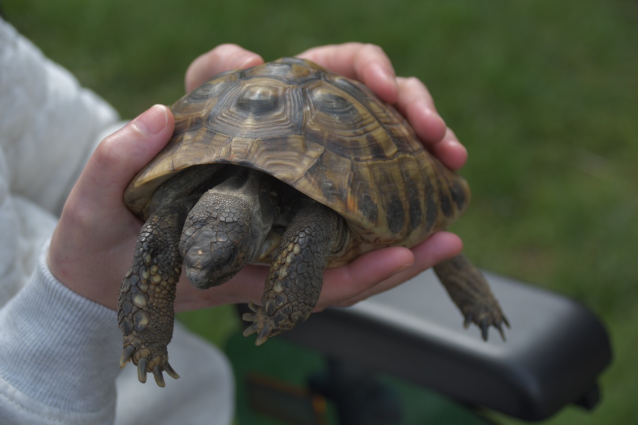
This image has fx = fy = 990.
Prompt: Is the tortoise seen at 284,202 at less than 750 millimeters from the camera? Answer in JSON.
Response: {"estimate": true}

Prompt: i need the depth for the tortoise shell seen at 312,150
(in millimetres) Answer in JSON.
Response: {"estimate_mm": 419}

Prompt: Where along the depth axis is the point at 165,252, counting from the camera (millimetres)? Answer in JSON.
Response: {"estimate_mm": 410}

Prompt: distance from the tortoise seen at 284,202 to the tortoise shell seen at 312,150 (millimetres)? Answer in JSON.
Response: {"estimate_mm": 34}

